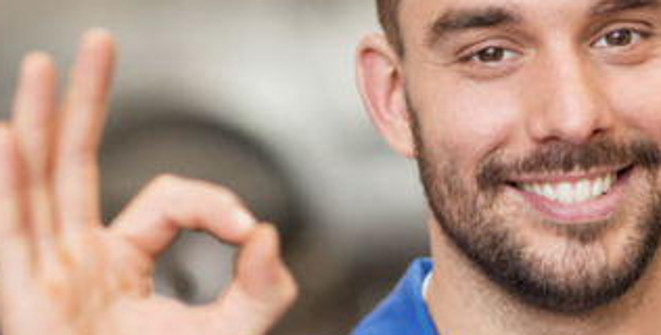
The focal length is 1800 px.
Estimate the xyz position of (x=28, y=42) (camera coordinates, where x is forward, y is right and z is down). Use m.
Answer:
(3.75, -0.62, -0.25)

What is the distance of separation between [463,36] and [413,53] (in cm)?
4

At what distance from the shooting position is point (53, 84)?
101cm

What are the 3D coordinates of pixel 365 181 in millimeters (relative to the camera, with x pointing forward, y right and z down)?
(3670, 70, 28)

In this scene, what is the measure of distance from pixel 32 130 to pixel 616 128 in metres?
0.34

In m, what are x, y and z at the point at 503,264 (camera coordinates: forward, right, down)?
(1.10, 0.11, 0.06)

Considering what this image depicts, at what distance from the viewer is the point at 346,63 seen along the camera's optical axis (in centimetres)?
371

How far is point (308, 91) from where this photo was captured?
369cm

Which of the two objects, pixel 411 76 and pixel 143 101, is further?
pixel 143 101

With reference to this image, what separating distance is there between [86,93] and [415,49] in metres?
0.22

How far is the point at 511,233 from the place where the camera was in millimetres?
1094

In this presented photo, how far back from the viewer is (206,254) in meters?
3.36

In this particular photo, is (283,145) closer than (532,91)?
No

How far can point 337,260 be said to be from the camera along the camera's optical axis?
368 cm

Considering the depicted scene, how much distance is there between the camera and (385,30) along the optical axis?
3.81 feet

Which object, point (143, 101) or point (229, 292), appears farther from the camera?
point (143, 101)

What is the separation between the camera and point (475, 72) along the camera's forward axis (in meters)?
1.09

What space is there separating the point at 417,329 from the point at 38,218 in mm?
282

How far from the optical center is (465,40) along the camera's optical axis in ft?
3.58

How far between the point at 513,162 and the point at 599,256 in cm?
8

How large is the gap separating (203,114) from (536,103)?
2.72 meters
